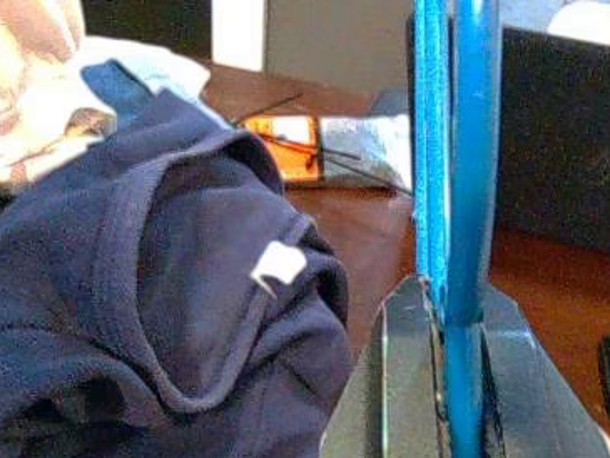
Query: Quick one: the spot at pixel (211, 134) nearer the lens than the spot at pixel (74, 164)? Return a boolean.
Result: False
Query: What's the camera depth reading for the spot at pixel (535, 373)?
Result: Around 7.6 centimeters.
Query: Could you check if the spot at pixel (567, 147) is closer to the camera than 27 centimeters? Return a boolean.
Result: False
Query: Report the depth value at the spot at pixel (42, 325).
Result: Looks like 21.6 centimeters.
Query: I want to know how far the spot at pixel (535, 373) is from the spot at pixel (318, 201).
Result: It comes to 45.0 centimeters.
Query: Judging from the image, how far is the spot at pixel (211, 134) from the spot at pixel (572, 445)?
Result: approx 28.2 centimeters
